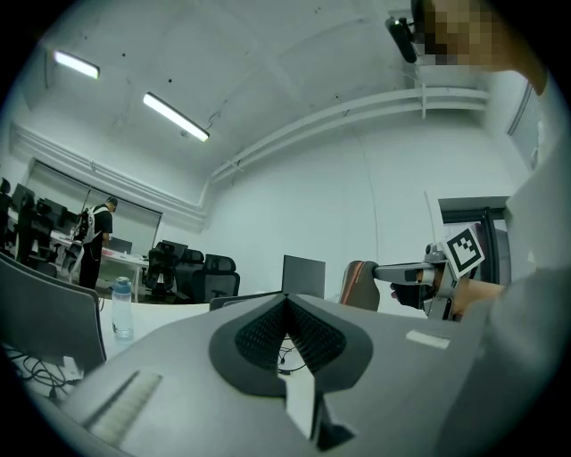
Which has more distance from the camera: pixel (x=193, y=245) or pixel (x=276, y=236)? pixel (x=193, y=245)
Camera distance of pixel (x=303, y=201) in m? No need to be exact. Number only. 1.7
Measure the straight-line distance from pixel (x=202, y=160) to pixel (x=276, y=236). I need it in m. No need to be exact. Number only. 2.8
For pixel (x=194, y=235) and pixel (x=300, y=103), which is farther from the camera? pixel (x=194, y=235)
